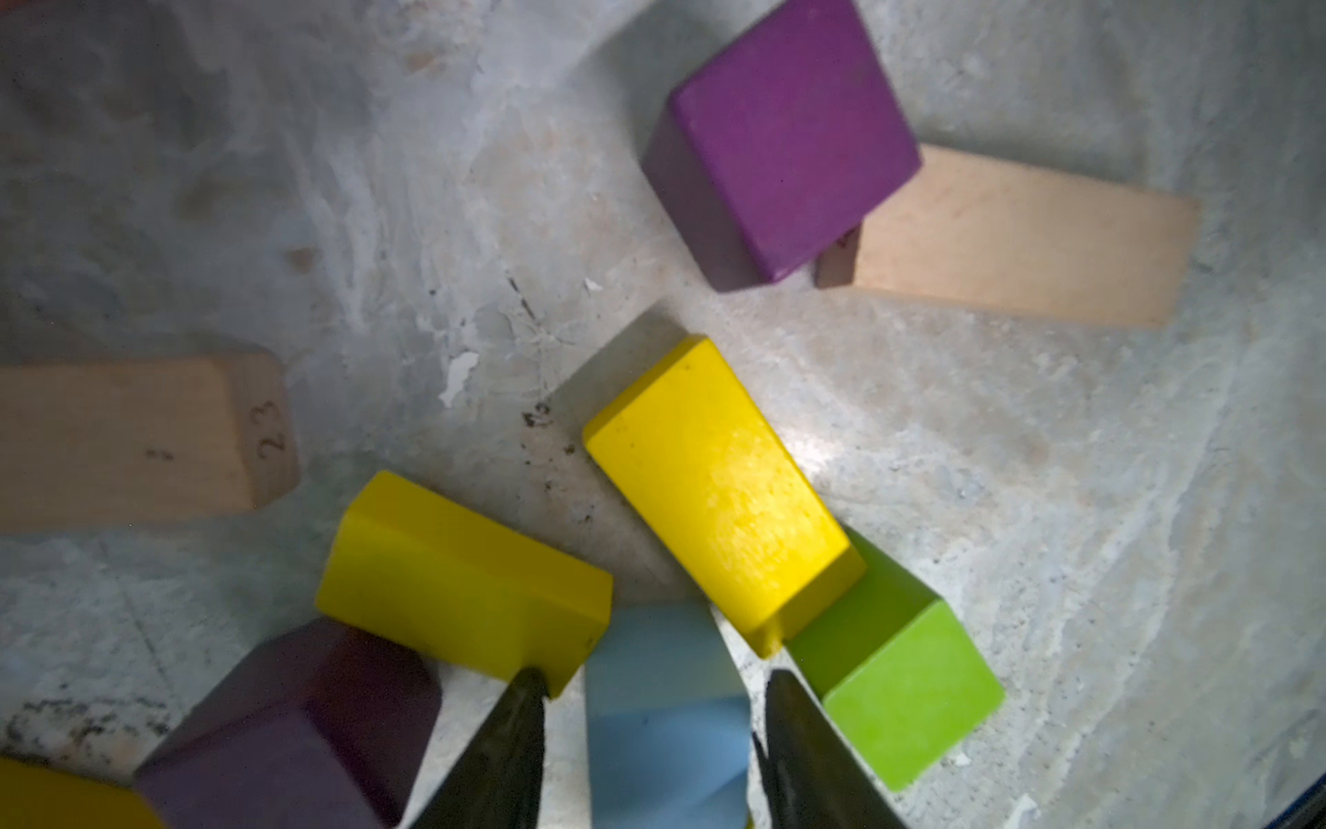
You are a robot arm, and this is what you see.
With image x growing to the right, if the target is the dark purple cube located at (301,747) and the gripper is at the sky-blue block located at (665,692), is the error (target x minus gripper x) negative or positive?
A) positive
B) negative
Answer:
B
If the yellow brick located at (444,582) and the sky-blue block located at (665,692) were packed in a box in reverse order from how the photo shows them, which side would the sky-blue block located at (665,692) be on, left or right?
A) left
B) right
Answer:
A
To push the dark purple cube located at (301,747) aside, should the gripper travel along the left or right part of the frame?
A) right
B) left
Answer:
B
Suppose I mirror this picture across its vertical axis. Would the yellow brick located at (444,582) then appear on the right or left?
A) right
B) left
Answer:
A
